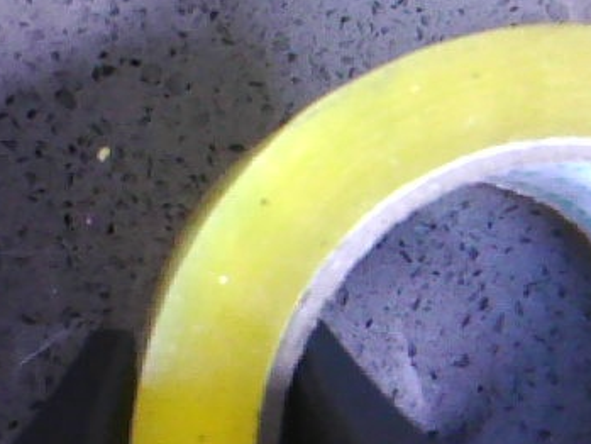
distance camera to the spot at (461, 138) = 9.5 cm
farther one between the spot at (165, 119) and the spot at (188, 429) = the spot at (165, 119)
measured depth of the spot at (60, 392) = 8.9 cm
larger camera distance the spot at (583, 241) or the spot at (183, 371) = the spot at (583, 241)
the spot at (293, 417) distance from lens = 9.6 cm
